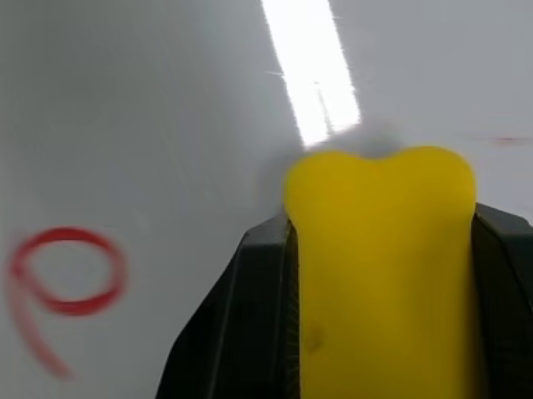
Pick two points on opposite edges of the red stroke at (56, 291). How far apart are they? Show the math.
Real size ≈ 1.9 cm
Opposite edges: (9, 261), (92, 314)
Size in pixels = √((92 - 9)² + (314 - 261)²) = 98 px
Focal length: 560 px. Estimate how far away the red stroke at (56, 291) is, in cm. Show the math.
Distance = focal length · real size / size in pixels = 560 · 1.9 / 98 = 10.9 cm
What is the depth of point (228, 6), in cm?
11.8
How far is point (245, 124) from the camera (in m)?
0.115
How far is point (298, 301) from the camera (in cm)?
8.3
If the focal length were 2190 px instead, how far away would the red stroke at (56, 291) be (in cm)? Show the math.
Distance = focal length · real size / size in pixels = 2190 · 1.9 / 98 = 42.5 cm
